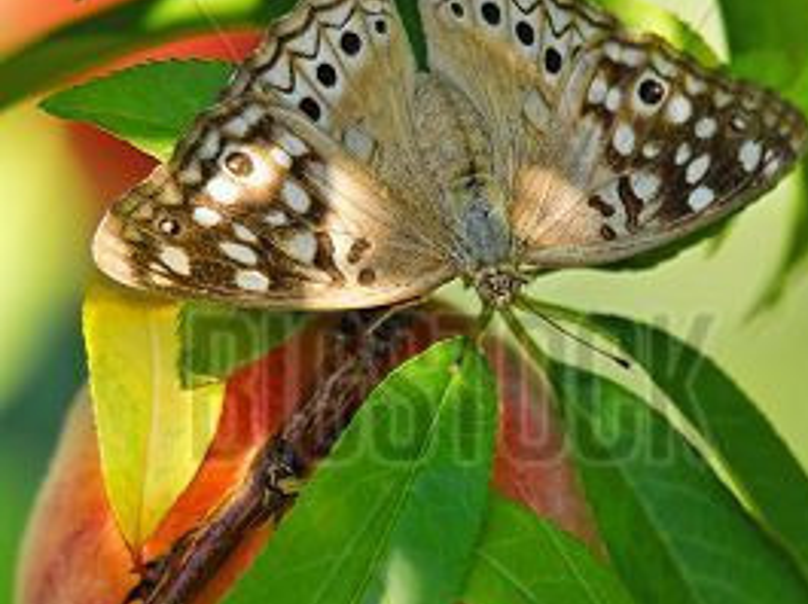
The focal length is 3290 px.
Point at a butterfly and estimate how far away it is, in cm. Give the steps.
Location: (443, 147)
Edge pixels: (102, 221), (797, 111)
Apparent size = √((797 - 102)² + (221 - 111)²) = 704 px
Physical size ≈ 6.3 cm
Depth = focal length × physical size / apparent size = 3290 × 6.3 / 704 = 29.4 cm
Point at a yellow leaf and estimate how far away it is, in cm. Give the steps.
Location: (144, 407)
Edge pixels: (123, 288), (157, 526)
Apparent size = √((157 - 123)² + (526 - 288)²) = 240 px
Physical size ≈ 2.1 cm
Depth = focal length × physical size / apparent size = 3290 × 2.1 / 240 = 28.8 cm
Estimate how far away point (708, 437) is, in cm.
30.1
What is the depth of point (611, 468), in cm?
30.0
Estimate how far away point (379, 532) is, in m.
0.26
